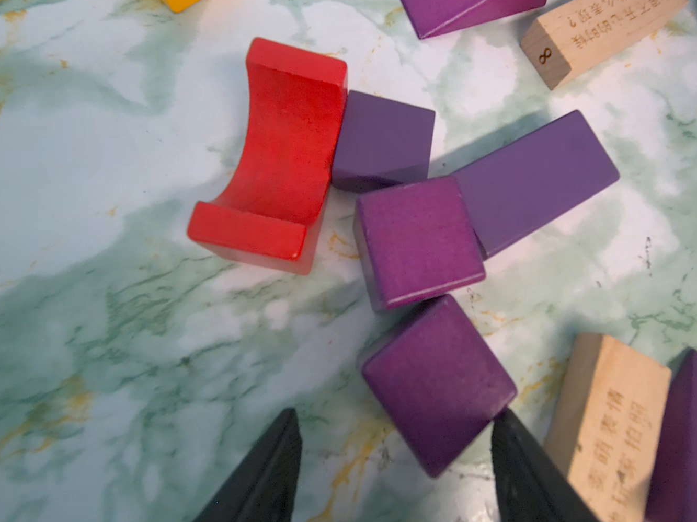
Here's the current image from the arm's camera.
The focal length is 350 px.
The purple cube at 441,383 stays where it is. Does the red block at 259,224 need to be moved left or right to reach it? Answer: right
Which vertical direction in the frame gets the purple cube at 441,383 over to the red block at 259,224? Answer: up
Check this for me: is the purple cube at 441,383 narrower than 1 centimeter? Yes or no? Answer: no
